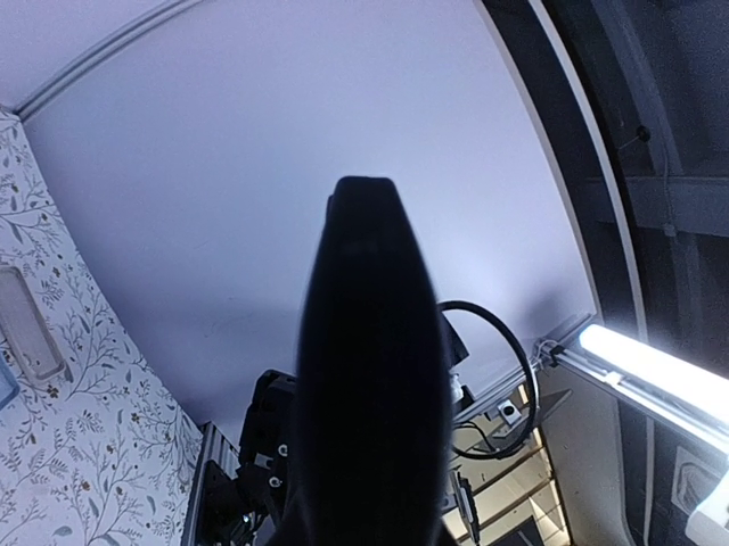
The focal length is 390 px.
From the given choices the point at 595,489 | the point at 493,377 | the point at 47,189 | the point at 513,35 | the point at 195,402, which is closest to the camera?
the point at 47,189

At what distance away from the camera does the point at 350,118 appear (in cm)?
67.8

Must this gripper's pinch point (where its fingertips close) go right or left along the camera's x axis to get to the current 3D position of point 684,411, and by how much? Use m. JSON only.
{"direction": "right", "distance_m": 0.537}

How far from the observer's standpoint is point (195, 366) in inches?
26.70

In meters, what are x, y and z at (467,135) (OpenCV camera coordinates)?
(0.215, -0.267, 0.736)

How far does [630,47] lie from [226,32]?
7.074ft

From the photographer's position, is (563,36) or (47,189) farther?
(563,36)

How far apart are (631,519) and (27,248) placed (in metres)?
5.593

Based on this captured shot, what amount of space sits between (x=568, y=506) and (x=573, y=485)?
2.268ft

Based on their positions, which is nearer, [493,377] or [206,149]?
[206,149]

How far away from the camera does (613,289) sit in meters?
2.463

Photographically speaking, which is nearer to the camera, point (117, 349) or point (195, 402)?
point (117, 349)

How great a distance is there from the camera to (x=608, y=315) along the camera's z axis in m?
2.608

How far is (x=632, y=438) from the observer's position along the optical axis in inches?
113.94

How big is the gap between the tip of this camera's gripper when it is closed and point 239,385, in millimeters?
679

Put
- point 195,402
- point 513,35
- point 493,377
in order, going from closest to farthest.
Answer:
point 195,402 → point 493,377 → point 513,35

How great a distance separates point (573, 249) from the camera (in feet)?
2.773

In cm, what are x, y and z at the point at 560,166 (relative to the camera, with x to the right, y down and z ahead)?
(137.8, -69.8, 237.9)

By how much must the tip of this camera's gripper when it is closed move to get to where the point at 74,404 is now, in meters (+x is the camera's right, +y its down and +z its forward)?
(-0.352, 0.116, 0.274)

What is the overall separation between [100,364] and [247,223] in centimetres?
34.5

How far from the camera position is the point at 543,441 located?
4.206 m

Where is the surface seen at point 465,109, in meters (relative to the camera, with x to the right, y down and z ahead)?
(0.212, -0.321, 0.727)

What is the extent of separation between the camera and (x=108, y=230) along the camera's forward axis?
602 mm

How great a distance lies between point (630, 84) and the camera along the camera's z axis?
1699 millimetres

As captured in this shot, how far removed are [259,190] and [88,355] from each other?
0.395 meters

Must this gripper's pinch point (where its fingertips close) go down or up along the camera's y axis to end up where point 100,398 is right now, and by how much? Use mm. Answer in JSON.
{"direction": "down", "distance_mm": 126}

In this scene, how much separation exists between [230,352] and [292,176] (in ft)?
1.127
